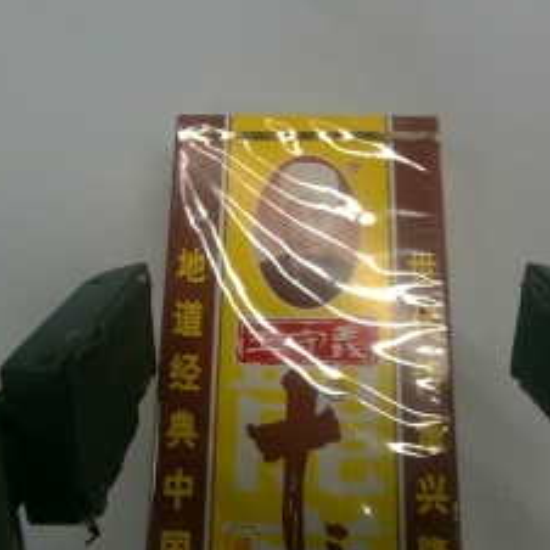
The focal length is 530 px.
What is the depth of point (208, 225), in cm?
10.8
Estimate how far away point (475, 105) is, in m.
0.145
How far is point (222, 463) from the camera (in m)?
0.099
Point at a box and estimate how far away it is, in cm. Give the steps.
Location: (305, 468)
Opposite edges: (161, 337), (446, 337)
Span in pixels = 446 − 161 = 285 px
Real span ≈ 5.4 cm
Distance = focal length × real span / span in pixels = 530 × 5.4 / 285 = 10.0 cm
